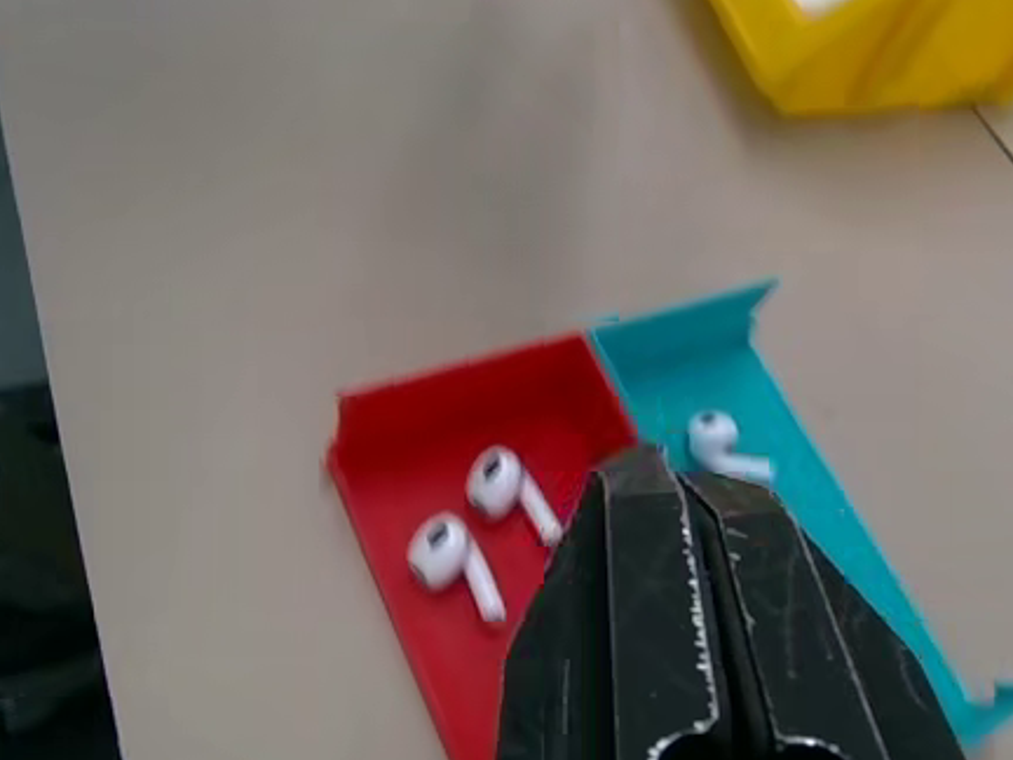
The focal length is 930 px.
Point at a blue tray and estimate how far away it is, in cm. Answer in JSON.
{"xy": [678, 362], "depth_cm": 30.7}
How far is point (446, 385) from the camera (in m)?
0.253
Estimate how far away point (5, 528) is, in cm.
47.2
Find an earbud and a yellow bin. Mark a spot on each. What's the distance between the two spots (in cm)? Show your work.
Earbud: at (444, 557), depth: about 24.1 cm
Yellow bin: at (939, 34), depth: about 37.1 cm
Difference in the image plane: about 25.9 cm
Depth difference = 37.1 - 24.1 = 13.0 cm
Total distance = sqrt(difference in the image plane^2 + depth difference^2) = sqrt(25.9^2 + 13.0^2) = 29.0 cm
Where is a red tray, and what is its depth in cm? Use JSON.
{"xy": [542, 399], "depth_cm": 27.8}
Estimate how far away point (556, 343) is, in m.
0.262
